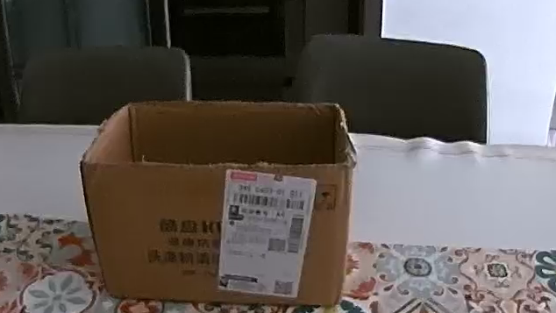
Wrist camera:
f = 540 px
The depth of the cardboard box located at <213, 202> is 0.456 metres.
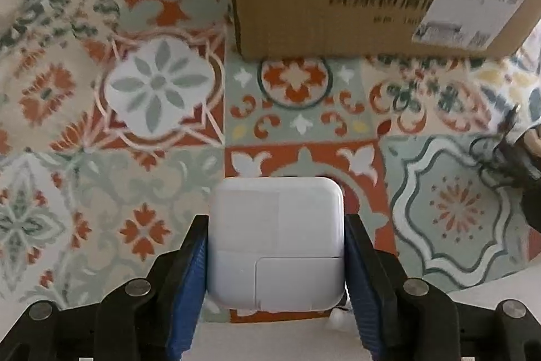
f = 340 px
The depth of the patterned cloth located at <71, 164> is 0.191 metres.
